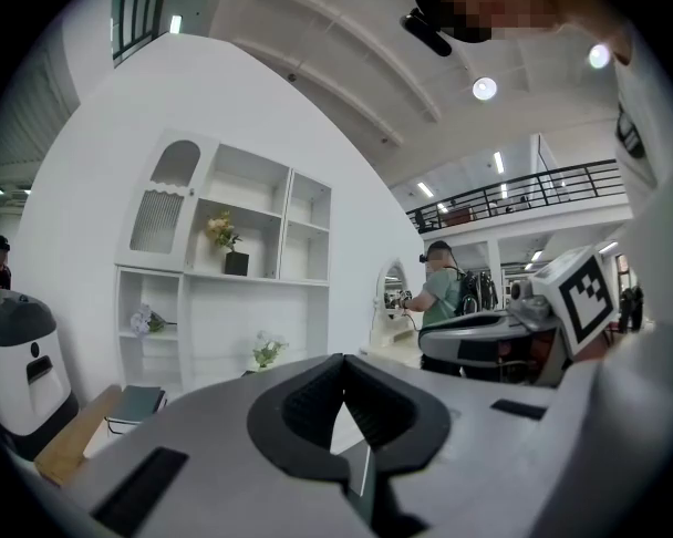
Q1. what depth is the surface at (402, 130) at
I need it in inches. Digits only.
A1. 173.7

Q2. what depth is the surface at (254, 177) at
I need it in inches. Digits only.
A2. 36.4

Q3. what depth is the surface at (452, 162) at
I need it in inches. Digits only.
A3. 144.6

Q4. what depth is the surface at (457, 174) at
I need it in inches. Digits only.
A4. 145.0

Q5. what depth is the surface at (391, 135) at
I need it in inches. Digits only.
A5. 176.0

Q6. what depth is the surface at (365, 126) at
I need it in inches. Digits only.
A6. 168.2

